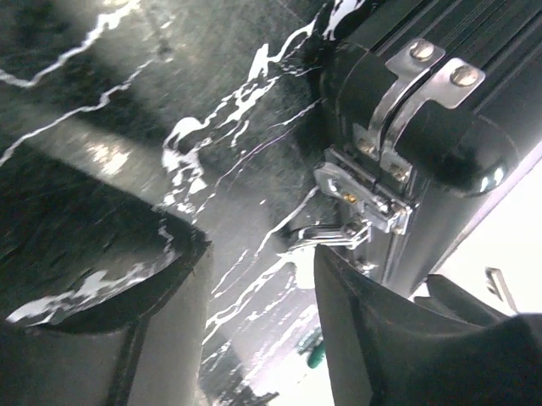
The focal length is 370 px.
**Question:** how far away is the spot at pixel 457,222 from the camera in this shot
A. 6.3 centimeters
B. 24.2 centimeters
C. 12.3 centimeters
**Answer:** C.

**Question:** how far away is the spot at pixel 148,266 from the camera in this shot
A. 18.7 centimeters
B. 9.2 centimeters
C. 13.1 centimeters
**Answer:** C.

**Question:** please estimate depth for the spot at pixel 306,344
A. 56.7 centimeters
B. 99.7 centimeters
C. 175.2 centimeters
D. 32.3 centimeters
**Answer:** A.

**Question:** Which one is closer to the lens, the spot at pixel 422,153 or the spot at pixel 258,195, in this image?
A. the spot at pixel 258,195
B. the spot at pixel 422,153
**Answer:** B.

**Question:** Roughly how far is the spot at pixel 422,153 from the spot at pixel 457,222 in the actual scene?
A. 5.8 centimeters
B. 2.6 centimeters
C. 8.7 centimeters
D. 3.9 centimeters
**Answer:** D.

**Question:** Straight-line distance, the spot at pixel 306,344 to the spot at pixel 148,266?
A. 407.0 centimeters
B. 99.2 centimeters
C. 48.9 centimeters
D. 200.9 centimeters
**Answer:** C.

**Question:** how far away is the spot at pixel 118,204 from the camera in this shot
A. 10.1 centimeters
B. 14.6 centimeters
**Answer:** A.

